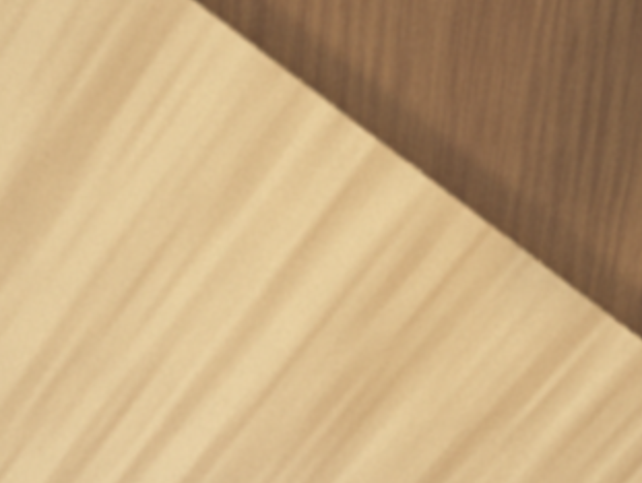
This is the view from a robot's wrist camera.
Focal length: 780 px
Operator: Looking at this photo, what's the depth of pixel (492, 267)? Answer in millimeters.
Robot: ~110 mm
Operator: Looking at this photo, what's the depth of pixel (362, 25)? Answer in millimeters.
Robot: ~104 mm
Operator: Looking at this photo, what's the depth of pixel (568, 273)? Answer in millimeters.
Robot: ~112 mm
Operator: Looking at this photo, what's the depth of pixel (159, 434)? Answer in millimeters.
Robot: ~120 mm
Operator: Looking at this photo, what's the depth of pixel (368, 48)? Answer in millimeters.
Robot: ~105 mm
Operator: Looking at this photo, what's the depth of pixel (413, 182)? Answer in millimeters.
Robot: ~107 mm
